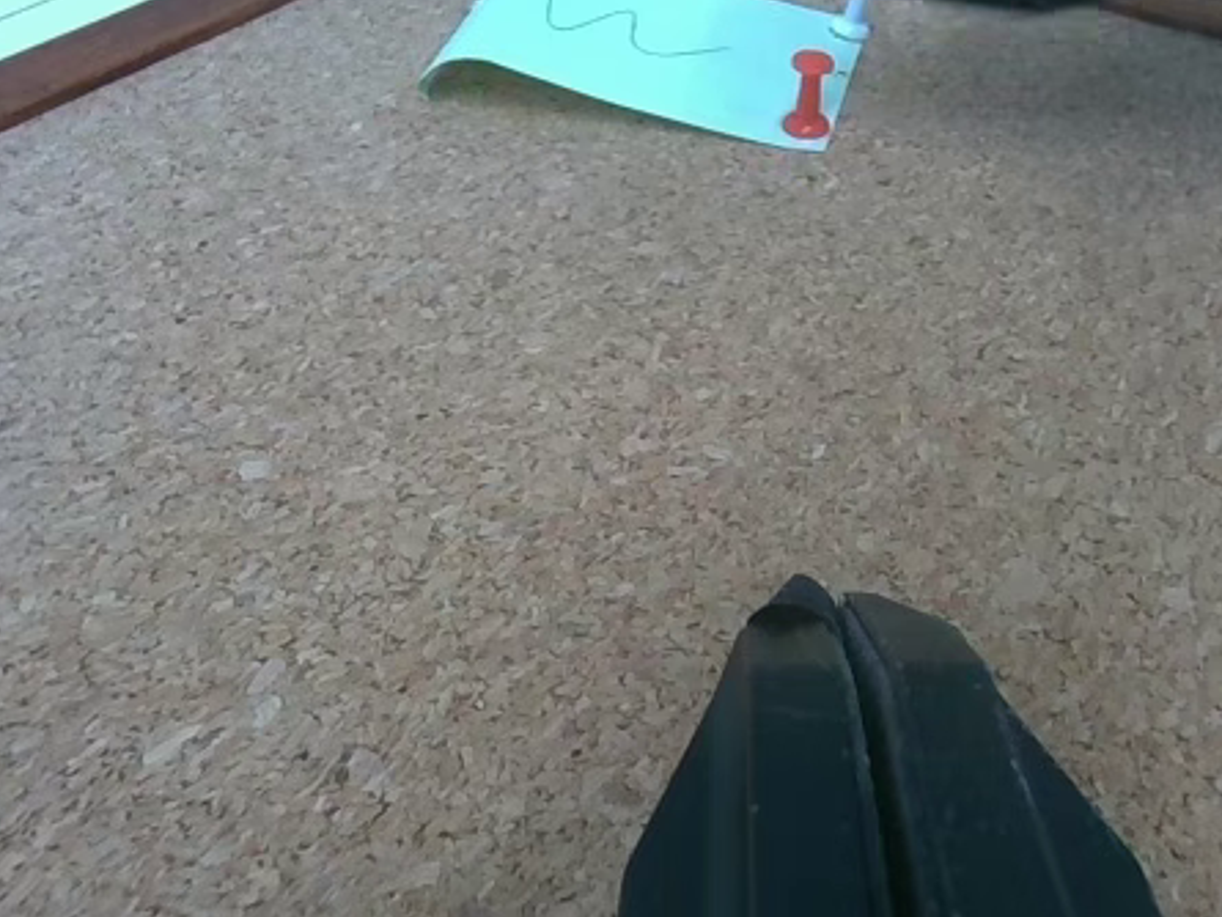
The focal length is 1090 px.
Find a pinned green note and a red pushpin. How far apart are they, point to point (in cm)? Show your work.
Pinned green note: pixel (578, 17), depth ≈ 19.2 cm
Red pushpin: pixel (805, 122), depth ≈ 17.9 cm
Offset in the image plane ≈ 4.6 cm
Depth offset = 19.2 - 17.9 = 1.3 cm
Total distance = √(offset in the image plane² + depth offset²) = √(4.6² + 1.3²) = 4.8 cm
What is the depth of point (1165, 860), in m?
0.095
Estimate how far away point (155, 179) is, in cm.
16.7
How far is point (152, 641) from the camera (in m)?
0.109
